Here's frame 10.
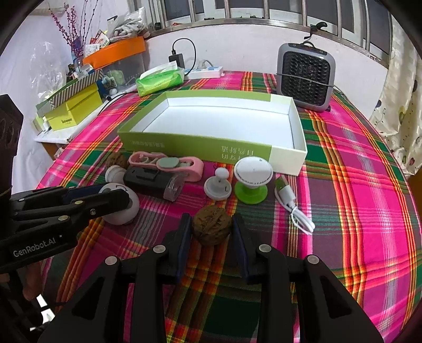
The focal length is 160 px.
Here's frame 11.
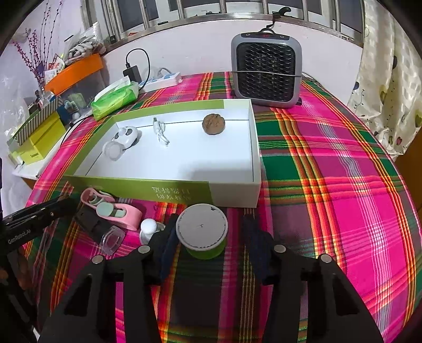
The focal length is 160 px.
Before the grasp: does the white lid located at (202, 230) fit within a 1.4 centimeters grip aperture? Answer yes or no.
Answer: No
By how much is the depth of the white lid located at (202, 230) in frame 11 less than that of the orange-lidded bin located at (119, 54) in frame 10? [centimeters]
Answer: 29.5
